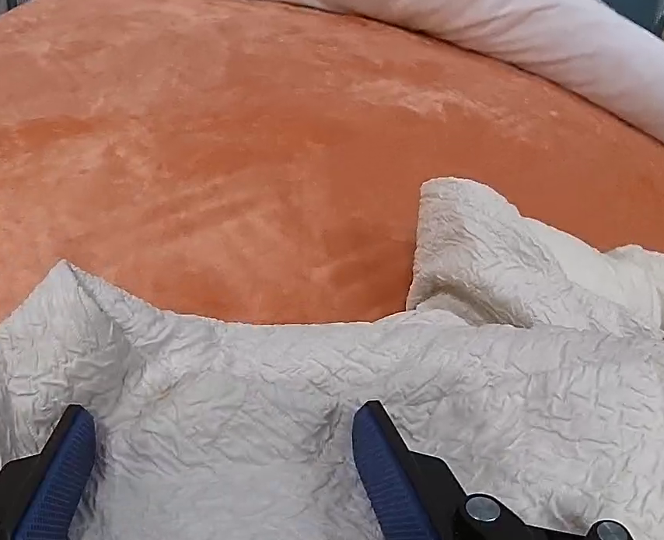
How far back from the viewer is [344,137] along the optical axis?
0.349 metres

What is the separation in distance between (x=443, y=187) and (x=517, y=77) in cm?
55.2

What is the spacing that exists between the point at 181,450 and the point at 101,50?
435mm

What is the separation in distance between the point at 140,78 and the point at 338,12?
1.448 feet

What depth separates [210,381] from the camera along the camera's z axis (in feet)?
0.438

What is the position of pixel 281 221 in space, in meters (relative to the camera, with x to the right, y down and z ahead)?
(-0.027, -0.026, 0.258)

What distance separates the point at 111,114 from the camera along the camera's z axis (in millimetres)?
308

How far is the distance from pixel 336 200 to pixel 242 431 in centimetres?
18.2

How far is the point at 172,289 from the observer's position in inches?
8.03

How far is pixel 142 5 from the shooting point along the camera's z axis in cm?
55.7

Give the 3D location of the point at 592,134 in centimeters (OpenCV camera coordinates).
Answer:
(35.2, -17.6, 54.9)

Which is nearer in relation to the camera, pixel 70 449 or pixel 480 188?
pixel 70 449

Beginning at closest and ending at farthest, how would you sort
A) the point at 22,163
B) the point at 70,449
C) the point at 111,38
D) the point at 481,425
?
the point at 70,449 < the point at 481,425 < the point at 22,163 < the point at 111,38

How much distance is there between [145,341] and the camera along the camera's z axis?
138mm

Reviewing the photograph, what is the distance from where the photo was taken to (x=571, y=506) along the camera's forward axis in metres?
0.109

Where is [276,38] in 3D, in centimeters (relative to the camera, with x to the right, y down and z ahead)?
(-5.4, -27.1, 51.5)

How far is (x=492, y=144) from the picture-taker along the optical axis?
416 mm

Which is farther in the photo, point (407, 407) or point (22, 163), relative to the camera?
point (22, 163)

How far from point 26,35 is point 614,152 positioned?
0.718 m

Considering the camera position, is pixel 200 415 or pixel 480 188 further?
pixel 480 188

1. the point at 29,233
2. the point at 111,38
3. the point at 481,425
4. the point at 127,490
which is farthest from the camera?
the point at 111,38

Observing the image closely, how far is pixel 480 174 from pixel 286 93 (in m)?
0.174

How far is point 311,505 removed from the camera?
11.3 centimetres
